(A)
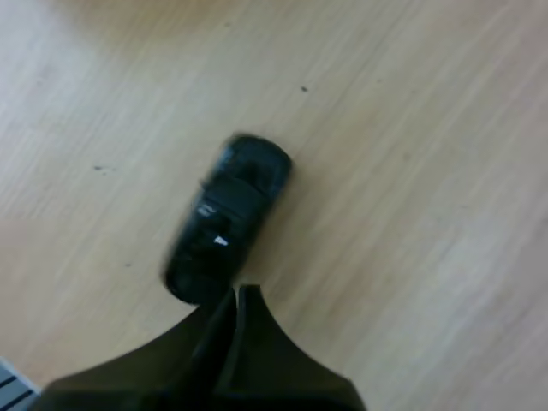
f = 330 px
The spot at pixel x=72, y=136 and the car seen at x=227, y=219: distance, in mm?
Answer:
84
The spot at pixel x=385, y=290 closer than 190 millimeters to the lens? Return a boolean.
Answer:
True
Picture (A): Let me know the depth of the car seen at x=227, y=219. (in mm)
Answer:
122
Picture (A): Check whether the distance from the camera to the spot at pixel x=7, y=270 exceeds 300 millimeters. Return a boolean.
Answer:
False
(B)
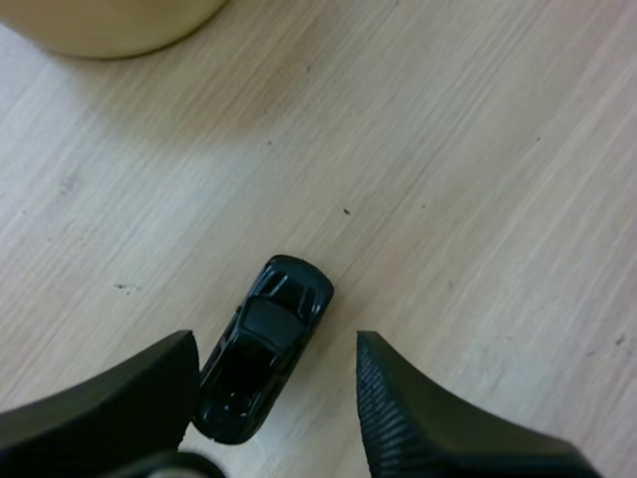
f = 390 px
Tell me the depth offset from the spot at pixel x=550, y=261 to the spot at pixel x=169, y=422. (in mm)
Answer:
-41
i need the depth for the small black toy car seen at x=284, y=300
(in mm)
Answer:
136
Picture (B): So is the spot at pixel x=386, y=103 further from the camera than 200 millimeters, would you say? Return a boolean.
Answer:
False
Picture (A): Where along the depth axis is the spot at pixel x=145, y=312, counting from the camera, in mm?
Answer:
143
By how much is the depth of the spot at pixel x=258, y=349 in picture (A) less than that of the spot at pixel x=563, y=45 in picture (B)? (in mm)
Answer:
83
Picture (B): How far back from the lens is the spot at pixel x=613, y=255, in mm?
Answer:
144
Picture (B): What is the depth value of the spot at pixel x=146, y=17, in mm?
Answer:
134
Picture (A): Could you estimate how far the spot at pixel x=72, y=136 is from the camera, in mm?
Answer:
146
